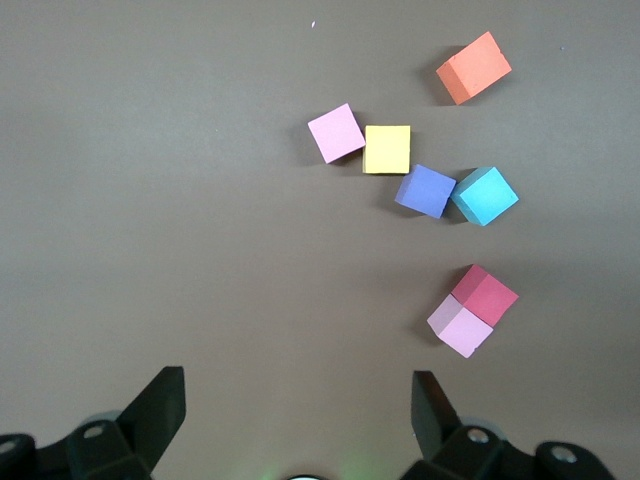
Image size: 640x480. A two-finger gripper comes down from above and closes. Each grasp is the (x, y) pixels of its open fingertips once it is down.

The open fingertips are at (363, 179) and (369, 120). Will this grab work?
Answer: Yes

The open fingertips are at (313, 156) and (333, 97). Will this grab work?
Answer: No

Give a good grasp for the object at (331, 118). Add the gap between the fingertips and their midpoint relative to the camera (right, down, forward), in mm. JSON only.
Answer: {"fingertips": [[345, 165], [353, 101]], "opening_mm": 89, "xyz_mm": [37, -157, 550]}

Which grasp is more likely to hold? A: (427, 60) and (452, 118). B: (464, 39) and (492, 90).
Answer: B

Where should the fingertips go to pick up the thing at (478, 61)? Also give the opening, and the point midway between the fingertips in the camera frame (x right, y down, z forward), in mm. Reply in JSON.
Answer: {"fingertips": [[454, 47], [492, 91]], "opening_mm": 79, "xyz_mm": [208, -242, 533]}

